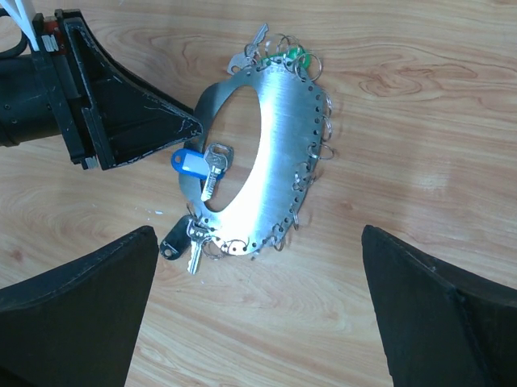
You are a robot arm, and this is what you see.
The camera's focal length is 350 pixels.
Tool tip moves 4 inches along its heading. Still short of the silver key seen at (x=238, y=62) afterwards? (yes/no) Yes.
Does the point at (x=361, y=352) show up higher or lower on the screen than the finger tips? Lower.
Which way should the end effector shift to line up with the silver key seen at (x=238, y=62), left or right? Left.
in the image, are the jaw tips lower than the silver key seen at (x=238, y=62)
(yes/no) Yes.
